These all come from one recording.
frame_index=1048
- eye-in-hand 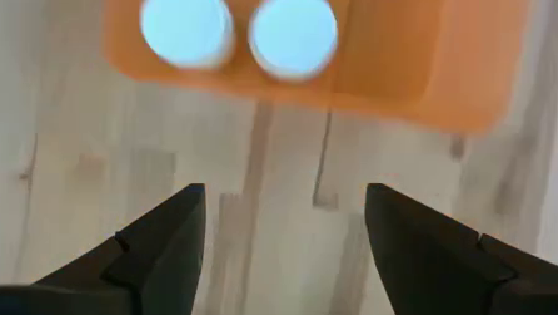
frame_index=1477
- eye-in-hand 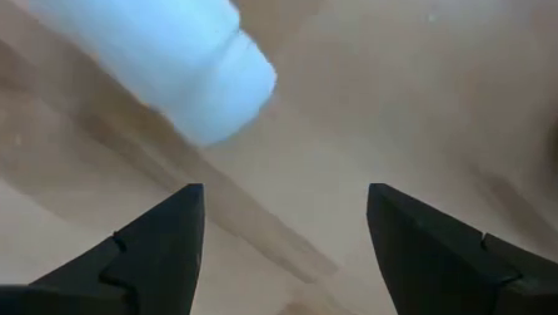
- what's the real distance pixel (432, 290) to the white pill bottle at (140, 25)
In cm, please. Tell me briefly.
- Around 9.2 cm, point to point.
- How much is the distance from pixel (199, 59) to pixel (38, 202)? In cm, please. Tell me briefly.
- It comes to 9.3 cm.
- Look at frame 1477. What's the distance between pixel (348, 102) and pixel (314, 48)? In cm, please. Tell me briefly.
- They're about 2.5 cm apart.
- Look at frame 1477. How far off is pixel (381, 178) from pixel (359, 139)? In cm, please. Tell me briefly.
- Estimated: 2.0 cm.
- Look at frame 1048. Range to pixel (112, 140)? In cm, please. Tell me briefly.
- That's 24.7 cm.
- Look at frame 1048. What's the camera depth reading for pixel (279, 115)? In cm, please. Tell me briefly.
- Estimated at 25.0 cm.
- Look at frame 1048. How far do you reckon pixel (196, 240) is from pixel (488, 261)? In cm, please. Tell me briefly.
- My estimate is 5.8 cm.
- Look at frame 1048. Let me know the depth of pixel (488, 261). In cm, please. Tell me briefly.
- Roughly 6.8 cm.
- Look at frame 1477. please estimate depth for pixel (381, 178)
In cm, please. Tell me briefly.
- Maybe 17.1 cm.
